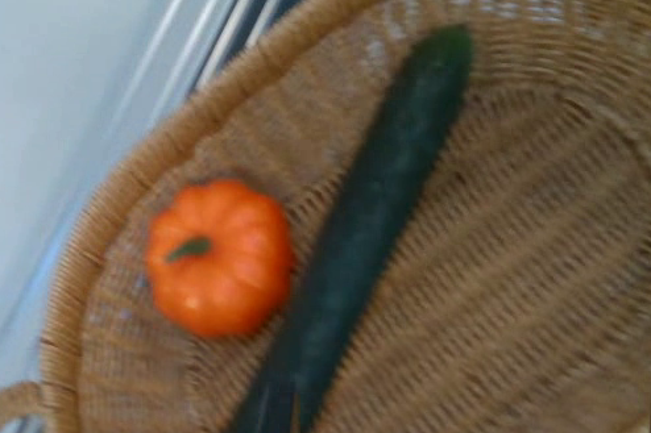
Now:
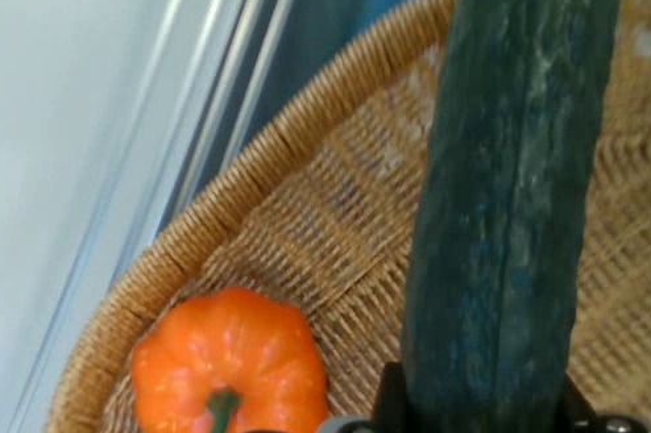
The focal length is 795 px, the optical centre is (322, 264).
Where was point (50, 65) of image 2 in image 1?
[80, 7]
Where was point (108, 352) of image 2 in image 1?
[115, 206]
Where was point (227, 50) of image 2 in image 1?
[226, 11]
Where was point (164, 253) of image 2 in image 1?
[164, 132]
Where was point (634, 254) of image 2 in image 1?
[517, 167]
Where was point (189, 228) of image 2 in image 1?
[186, 115]
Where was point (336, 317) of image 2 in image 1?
[294, 206]
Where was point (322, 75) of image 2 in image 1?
[298, 10]
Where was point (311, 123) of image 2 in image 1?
[286, 43]
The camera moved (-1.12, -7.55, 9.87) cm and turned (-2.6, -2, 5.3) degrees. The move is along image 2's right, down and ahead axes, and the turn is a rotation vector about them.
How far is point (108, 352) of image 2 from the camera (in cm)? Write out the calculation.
Same point in image 1: (115, 206)
Lens distortion: small
Corrected for the turn = (115, 206) rotated by (2.6, 2, -5.3) degrees = (138, 188)
Disparity in y = 188 − 352 = -164 px
Pixels from centre = 188 − 264 = -76 px
Depth = (focal length × move down − pixels from centre × move ahead) ÷ disparity = (795 × (-7.55) − (-76) × 9.87) ÷ (-164) = (-6002.25 − (-750.12)) ÷ (-164) = -5252.13 ÷ (-164) = 32.0 cm
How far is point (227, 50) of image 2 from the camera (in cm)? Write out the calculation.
Same point in image 1: (226, 11)
Lens distortion: small
Corrected for the turn = (226, 11) rotated by (2.6, 2, -5.3) degrees = (228, -19)
Disparity in y = -19 − 50 = -69 px
Pixels from centre = -19 − 264 = -283 px
Depth = (focal length × move down − pixels from centre × move ahead) ÷ disparity = (795 × (-7.55) − (-283) × 9.87) ÷ (-69) = (-6002.25 − (-2793.21)) ÷ (-69) = -3209.04 ÷ (-69) = 46.5 cm
